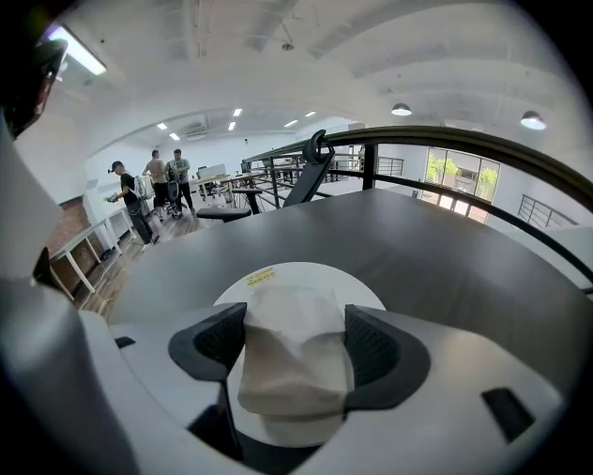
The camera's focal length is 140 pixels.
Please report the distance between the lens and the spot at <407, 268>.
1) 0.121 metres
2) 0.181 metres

2)

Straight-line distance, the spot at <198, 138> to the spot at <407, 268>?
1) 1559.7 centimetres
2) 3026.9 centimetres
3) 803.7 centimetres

3)

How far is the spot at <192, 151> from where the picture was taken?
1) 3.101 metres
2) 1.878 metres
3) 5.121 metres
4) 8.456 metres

3)

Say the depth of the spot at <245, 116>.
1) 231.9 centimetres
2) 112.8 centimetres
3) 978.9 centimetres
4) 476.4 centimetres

4)

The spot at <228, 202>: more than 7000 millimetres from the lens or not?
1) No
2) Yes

1)

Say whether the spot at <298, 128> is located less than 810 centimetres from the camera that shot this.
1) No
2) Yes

2)

